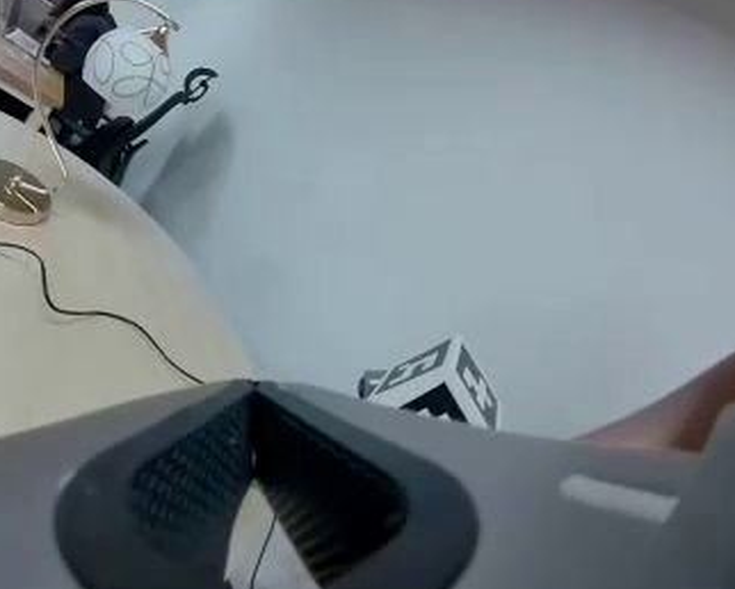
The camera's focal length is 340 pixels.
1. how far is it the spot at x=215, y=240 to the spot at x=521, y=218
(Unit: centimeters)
103.6
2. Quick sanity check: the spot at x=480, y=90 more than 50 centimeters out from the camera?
yes
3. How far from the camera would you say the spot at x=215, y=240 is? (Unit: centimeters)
123.2
